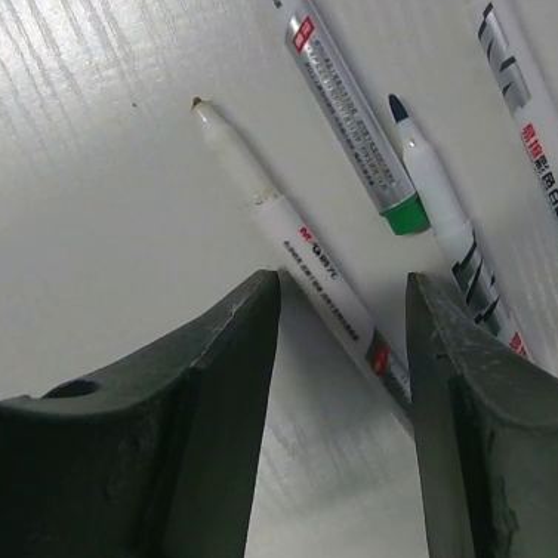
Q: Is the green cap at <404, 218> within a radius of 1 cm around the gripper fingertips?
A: no
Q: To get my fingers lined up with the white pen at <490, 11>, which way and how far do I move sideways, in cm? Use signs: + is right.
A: +2.7
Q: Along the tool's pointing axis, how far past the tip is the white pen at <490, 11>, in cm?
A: 4.2
